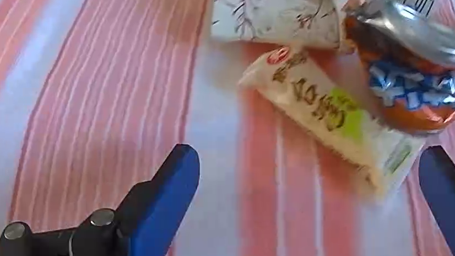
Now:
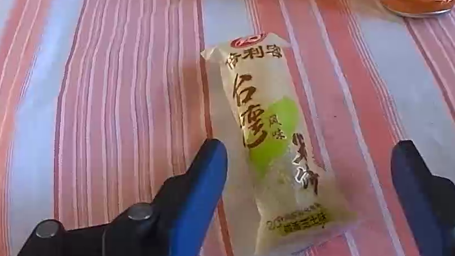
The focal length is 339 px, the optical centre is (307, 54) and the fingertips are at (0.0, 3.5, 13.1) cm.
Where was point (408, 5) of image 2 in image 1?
[403, 119]
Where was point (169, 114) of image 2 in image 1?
[139, 162]
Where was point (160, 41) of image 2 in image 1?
[146, 82]
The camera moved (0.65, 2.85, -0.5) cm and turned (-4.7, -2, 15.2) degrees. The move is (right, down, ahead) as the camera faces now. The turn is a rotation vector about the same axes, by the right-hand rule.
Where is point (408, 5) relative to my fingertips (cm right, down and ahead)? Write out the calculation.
Same point in image 1: (403, 119)
Lens distortion: small
Without the rotation = (403, 119) rotated by (4.7, 2, -15.2) degrees = (425, 63)
Shift in y = 63 - 5 = 58 px
Pixels from centre = 63 - 54 = 9 px
Depth = (focal length · move down - pixels from centre · move ahead) / shift = (339 · 2.85 - 9 · (-0.5)) / 58 = (966.15 - (-4.5)) / 58 = 970.65 / 58 = 16.7 cm
Right of the camera ≈ 5.2 cm
Down from the camera ≈ -2.5 cm
Offset = (right, down, depth) - fingertips = (5.2, -2.5, 16.7) - (0.0, 3.5, 13.1) = (5.2, -6.0, 3.6) cm
Would the fingertips close on that exact spot? no
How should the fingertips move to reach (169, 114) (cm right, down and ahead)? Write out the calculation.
Same point in image 1: (139, 162)
Lens distortion: too large to triangulate
Depth by eye ≈ 14.4 cm
Right of the camera ≈ -6.3 cm
Down from the camera ≈ 2.7 cm
Offset = (right, down, depth) - fingertips = (-6.3, 2.7, 14.4) - (0.0, 3.5, 13.1) = (-6.3, -0.8, 1.3) cm
Would the fingertips close on that exact spot? no
